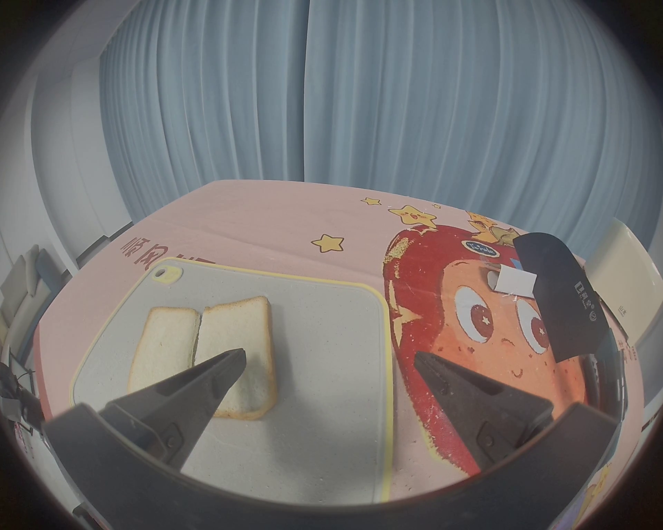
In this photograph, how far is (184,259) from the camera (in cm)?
16.8

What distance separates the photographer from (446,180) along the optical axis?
67.2 cm

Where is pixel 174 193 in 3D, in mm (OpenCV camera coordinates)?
(-1350, -624, 1168)

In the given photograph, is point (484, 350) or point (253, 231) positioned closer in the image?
point (484, 350)

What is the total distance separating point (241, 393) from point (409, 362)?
0.104 metres

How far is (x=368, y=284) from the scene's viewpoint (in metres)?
0.157

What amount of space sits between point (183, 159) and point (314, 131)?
105.8 cm

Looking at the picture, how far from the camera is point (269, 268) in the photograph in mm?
167

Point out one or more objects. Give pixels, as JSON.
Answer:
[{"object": "toaster", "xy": [625, 275]}, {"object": "white label", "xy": [516, 282]}]

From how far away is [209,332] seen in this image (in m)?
0.101

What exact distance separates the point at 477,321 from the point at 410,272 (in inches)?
3.11

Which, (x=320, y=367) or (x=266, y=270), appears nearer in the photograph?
(x=320, y=367)

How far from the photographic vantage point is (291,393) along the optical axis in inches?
3.42

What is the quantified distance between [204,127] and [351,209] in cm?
122.4

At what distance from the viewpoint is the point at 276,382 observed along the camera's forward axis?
0.087 metres

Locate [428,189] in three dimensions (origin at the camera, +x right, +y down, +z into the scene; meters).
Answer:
(0.446, -0.353, 0.730)

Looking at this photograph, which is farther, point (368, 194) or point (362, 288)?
point (368, 194)

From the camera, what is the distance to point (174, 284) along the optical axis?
140 mm
